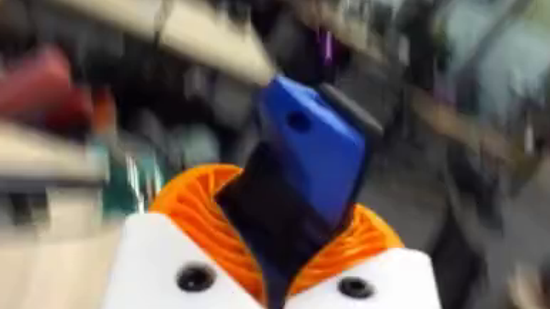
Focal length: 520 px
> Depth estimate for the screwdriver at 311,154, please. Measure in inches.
6.7 in
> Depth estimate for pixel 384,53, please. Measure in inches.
192.3 in
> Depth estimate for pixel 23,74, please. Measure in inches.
41.9 in
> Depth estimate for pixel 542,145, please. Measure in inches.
193.6 in
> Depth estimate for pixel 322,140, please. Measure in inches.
6.6 in
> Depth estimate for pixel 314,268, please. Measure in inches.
6.1 in
